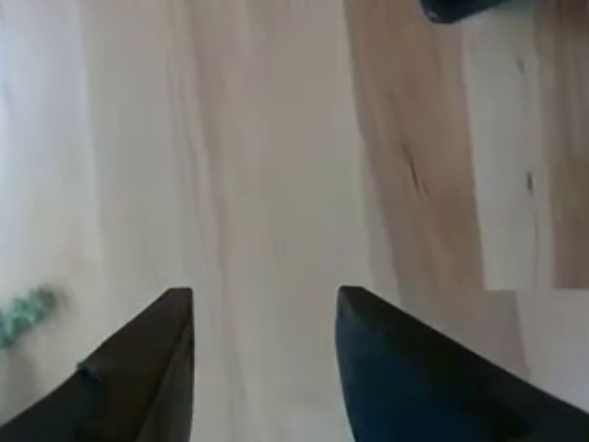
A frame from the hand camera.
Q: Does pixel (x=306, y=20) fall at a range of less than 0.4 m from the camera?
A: yes
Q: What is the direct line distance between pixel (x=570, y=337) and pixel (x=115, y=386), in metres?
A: approximately 0.221 m
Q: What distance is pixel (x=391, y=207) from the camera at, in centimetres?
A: approximately 26.9 cm
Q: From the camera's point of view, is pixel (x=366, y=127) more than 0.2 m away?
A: yes
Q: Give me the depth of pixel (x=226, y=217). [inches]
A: approximately 11.6 in
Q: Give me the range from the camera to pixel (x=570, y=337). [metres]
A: approximately 0.250 m
